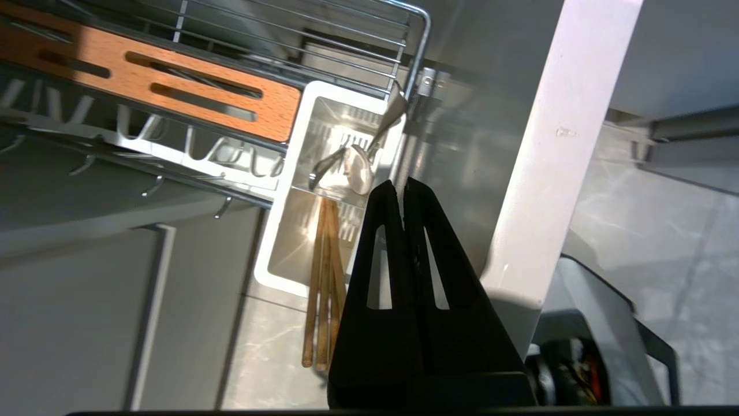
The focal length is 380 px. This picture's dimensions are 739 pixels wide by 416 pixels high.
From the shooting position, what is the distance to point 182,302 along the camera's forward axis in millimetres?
588

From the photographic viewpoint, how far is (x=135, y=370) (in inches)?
19.77

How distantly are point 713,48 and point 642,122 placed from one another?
327mm

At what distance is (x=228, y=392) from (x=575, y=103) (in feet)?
3.526

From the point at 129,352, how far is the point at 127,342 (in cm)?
1.5

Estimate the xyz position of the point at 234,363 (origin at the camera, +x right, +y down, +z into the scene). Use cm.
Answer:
(-33.4, 37.8, 95.1)

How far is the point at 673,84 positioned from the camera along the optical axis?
0.554m

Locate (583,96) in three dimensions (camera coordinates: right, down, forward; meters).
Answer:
(0.063, -0.034, 0.108)

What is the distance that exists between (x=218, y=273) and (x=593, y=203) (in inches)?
32.18

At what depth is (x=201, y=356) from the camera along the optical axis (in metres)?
0.747

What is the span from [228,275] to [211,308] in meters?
0.073

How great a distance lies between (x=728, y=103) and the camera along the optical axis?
554mm

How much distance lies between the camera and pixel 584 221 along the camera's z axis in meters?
0.849

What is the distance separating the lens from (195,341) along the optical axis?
0.691 meters

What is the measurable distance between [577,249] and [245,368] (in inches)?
33.63

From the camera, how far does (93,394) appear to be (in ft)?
1.391

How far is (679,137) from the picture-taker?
0.673 m

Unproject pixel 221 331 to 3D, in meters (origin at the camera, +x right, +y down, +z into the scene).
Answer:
(-0.321, 0.260, 0.833)
